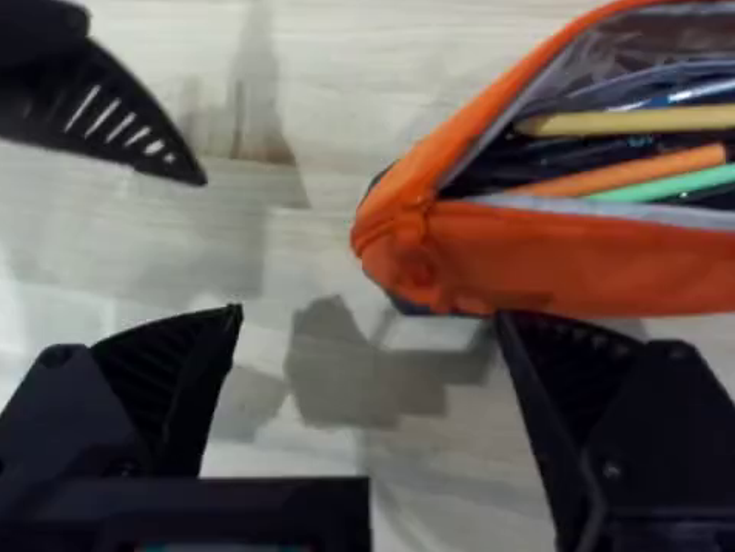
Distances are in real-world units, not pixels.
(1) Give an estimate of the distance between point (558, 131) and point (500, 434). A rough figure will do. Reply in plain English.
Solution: Just about 15 centimetres.
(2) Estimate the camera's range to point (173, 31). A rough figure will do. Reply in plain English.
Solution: Roughly 34 centimetres.
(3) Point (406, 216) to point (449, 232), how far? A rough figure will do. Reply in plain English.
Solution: roughly 2 centimetres
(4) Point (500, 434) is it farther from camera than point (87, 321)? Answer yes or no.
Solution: no
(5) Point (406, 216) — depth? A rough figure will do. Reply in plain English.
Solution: The camera is 21 centimetres from point (406, 216).
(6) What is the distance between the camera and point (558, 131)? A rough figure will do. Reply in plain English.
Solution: It's about 25 centimetres away.
